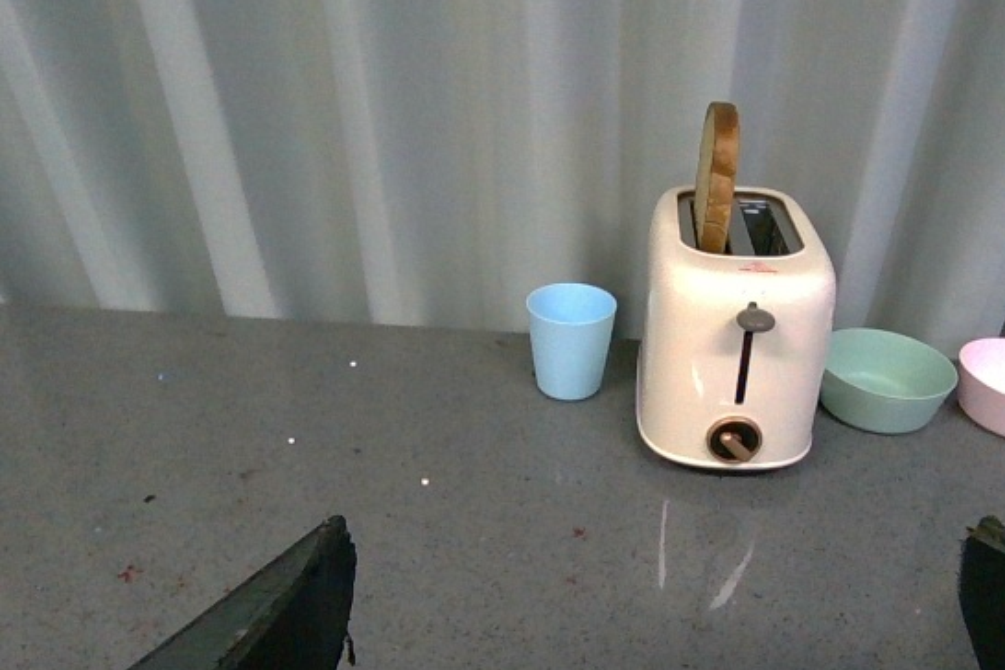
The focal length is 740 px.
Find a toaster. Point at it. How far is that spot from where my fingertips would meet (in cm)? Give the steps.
Where the fingertips would meet: pixel (652, 544), depth ≈ 10.2 cm
Toaster: pixel (742, 315), depth ≈ 46.6 cm
Ahead = object depth - fingertip depth = 46.6 - 10.2 = 36.4 cm
Right of the fingertips ≈ 8.9 cm
Down from the fingertips ≈ -6.8 cm
Distance = √(ahead² + right² + down²) = √(36.4² + 8.9² + (-6.8)²) = 38.1 cm
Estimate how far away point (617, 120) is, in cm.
66.6
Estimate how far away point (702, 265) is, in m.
0.491
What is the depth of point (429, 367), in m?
0.686
